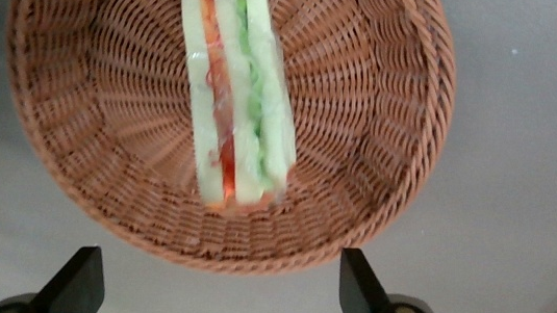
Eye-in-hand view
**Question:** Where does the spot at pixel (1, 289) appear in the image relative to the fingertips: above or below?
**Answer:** below

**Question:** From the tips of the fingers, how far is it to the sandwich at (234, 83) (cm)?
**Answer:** 9 centimeters

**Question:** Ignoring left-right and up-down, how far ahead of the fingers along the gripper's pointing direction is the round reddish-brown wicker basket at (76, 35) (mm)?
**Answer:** 144 millimeters

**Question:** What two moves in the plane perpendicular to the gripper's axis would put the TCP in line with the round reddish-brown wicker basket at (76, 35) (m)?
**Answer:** 0.12 meters to the left and 0.09 meters up

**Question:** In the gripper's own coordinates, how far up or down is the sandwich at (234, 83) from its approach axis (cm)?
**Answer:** 6 centimeters up

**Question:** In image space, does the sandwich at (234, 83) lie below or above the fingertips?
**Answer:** above

